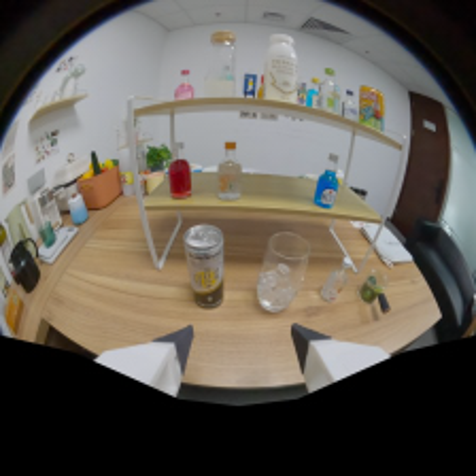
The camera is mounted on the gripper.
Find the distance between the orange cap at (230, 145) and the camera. 264 millimetres.
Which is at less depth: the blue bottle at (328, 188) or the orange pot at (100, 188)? The blue bottle.
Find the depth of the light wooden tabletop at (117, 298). 308 millimetres.
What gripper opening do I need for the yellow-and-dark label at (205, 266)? 48 millimetres.
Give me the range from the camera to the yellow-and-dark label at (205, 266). 250 millimetres.
